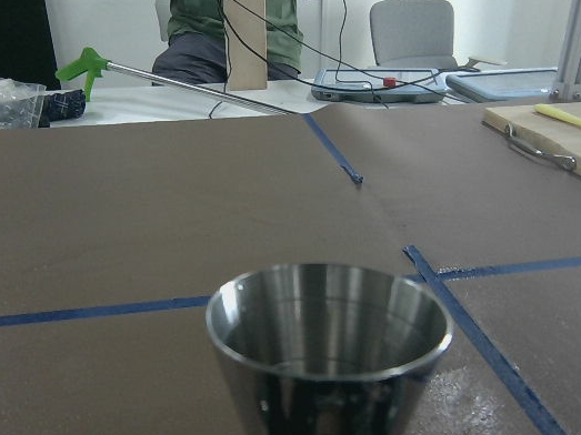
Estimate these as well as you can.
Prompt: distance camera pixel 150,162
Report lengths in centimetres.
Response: 64.1 cm

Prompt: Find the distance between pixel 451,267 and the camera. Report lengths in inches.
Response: 15.3 in

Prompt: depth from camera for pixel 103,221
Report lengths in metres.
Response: 0.478 m

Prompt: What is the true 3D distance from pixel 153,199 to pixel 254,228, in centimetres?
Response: 13.2 cm

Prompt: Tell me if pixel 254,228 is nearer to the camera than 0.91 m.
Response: yes

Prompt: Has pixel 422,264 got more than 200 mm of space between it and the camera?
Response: yes

